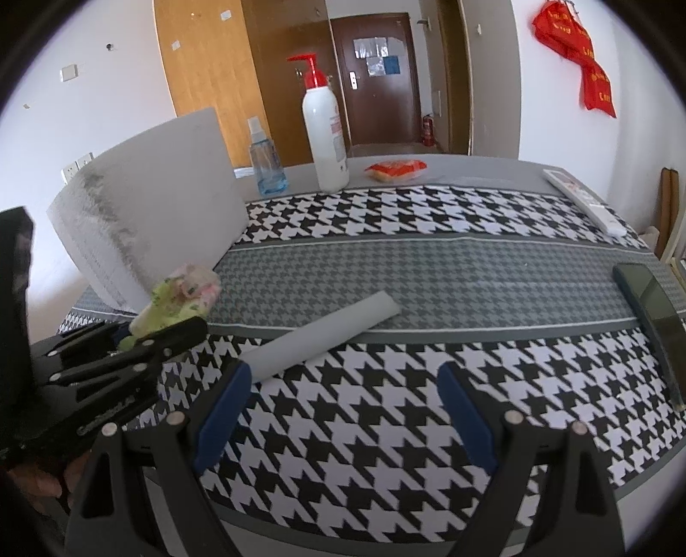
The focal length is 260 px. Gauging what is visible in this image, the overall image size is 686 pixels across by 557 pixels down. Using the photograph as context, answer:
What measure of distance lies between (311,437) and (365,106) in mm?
3848

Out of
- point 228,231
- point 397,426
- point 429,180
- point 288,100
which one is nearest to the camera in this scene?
point 397,426

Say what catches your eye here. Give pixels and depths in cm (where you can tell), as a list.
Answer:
- white remote (583, 199)
- pack (180, 296): 15.2 cm
- blue spray bottle (266, 163): 34.7 cm
- dark phone (652, 309)
- red snack packet (397, 168): 32.0 cm
- white foam strip (322, 330): 16.2 cm

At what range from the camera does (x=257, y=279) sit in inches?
8.96

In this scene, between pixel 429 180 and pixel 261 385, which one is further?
pixel 429 180

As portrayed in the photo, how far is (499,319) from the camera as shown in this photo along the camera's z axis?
15.6cm

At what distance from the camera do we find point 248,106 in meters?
1.065

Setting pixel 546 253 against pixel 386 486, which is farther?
pixel 546 253

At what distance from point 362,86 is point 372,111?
0.407 m

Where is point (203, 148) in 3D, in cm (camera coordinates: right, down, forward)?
(-14.1, -14.4, 20.8)

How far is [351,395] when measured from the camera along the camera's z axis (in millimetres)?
139

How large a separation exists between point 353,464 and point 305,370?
6.5cm

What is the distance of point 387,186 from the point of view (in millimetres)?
331

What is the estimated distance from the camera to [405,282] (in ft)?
0.642

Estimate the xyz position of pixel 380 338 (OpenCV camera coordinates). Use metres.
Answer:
(0.023, 0.029, 0.164)

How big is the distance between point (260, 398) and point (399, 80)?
3.843 meters

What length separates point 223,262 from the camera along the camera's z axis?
0.261 metres

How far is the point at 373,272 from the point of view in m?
0.210
